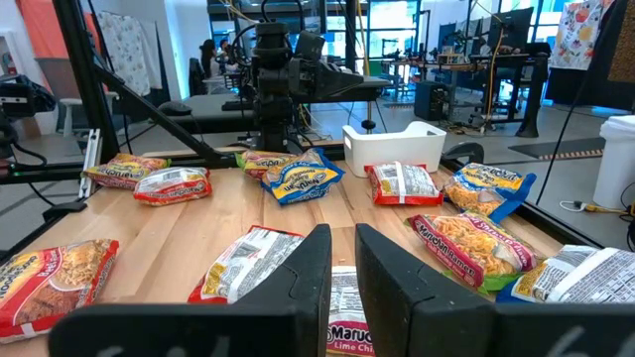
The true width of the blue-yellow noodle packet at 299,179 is 7.6cm.
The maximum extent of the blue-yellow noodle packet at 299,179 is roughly 11.5cm.
